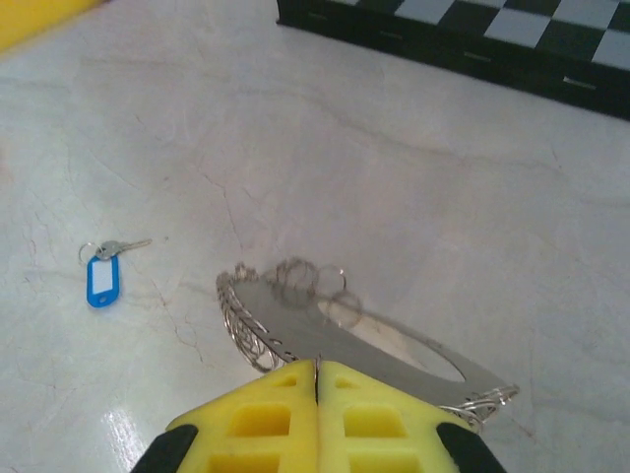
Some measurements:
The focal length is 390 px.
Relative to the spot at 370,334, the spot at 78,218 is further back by 7.8 cm.
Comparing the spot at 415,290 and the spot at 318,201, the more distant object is the spot at 318,201.
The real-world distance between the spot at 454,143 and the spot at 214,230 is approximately 20.2 cm.
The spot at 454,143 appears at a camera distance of 30.9 cm.
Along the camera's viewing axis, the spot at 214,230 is 29.7 cm out.
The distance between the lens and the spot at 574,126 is 30.3 cm.
